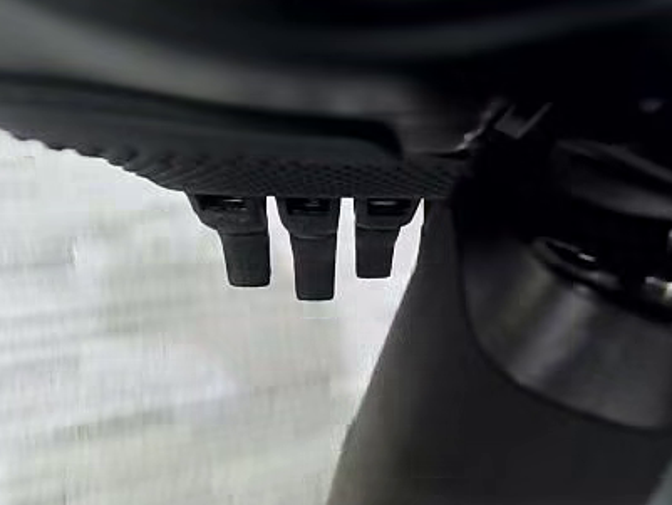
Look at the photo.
Distance, point (x=109, y=26) to point (x=448, y=113)? Measure in cm. Reply in plain English. -> The distance separating point (x=109, y=26) and point (x=448, y=113) is roughly 4.1 centimetres.
Using depth, how far is point (x=62, y=166) from point (x=490, y=108)? Measure in cm. Reply in plain English. -> As the crow flies, point (x=62, y=166) to point (x=490, y=108) is 57.5 centimetres.
Which is nearer to the camera, would you say: point (x=630, y=443) or point (x=62, y=166)? Reply in plain English. -> Of point (x=630, y=443) and point (x=62, y=166), nearest the camera position is point (x=630, y=443).
